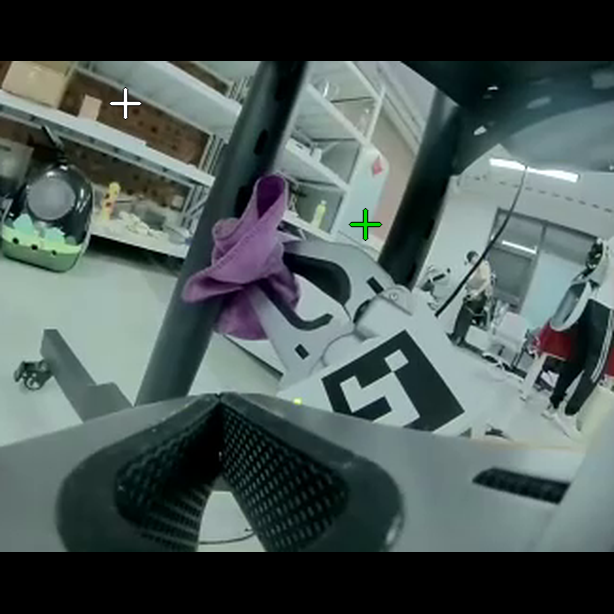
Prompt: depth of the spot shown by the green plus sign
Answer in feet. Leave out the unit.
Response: 9.0

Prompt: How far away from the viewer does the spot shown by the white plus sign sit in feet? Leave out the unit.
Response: 4.2

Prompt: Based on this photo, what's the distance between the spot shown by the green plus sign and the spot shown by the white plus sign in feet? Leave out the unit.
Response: 7.6

